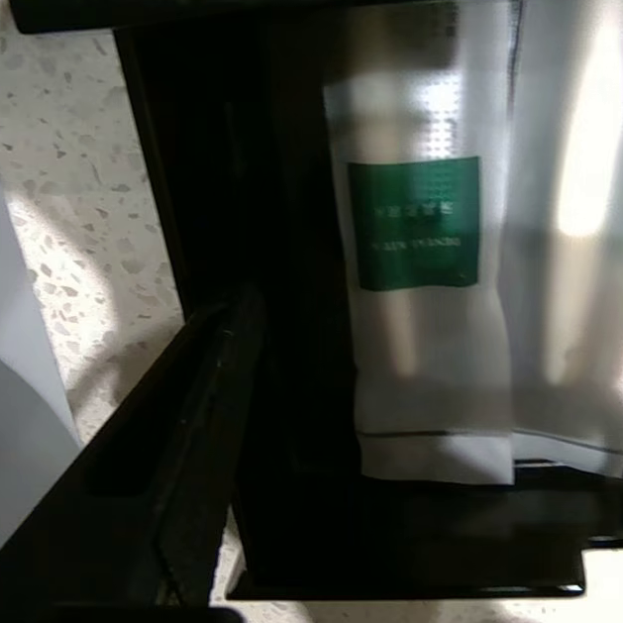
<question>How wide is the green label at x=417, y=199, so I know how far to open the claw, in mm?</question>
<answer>The green label at x=417, y=199: about 28 millimeters.</answer>
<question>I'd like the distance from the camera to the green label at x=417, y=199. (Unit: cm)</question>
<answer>It's about 14.0 centimeters away.</answer>
